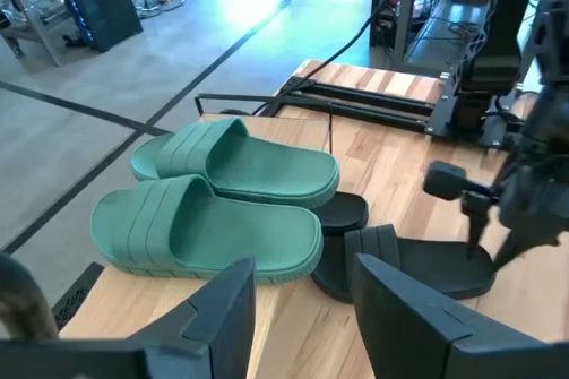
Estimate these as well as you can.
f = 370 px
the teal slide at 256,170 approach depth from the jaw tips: 32.4 cm
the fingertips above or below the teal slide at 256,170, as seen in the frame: below
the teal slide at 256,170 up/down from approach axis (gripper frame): 5.1 cm down
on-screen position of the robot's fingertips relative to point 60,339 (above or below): above
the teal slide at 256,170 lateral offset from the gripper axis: 3.1 cm left
